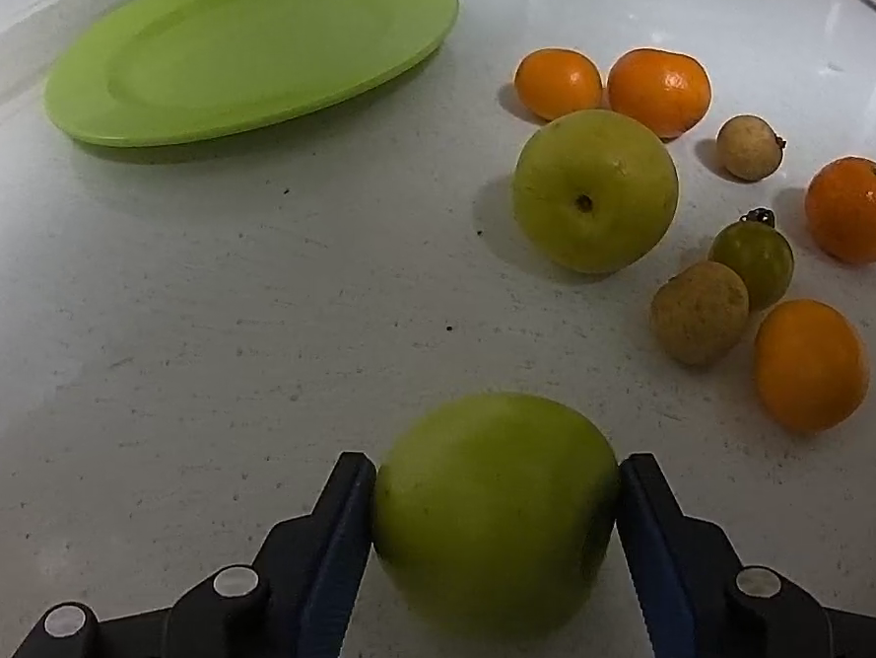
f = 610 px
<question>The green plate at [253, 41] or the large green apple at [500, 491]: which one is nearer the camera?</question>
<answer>The large green apple</answer>
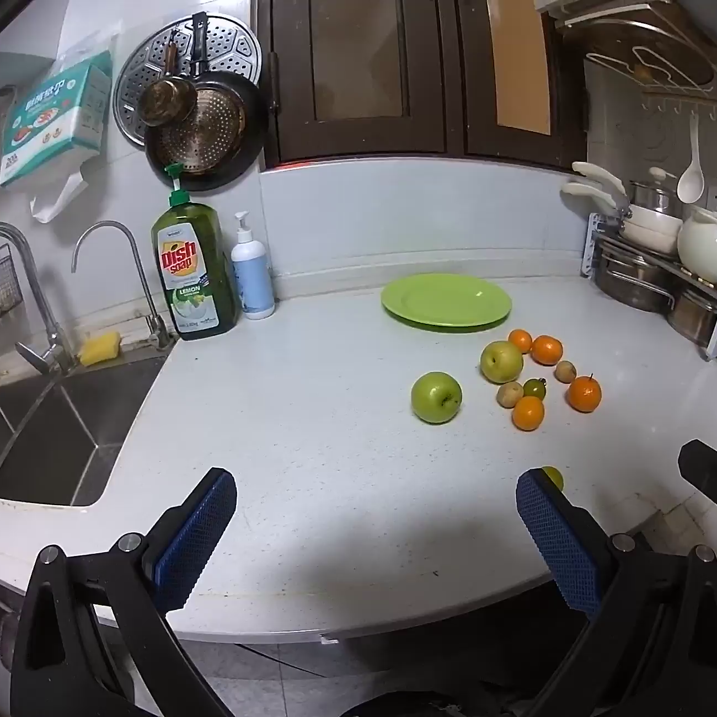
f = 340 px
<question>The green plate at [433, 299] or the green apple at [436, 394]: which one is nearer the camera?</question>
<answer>The green apple</answer>
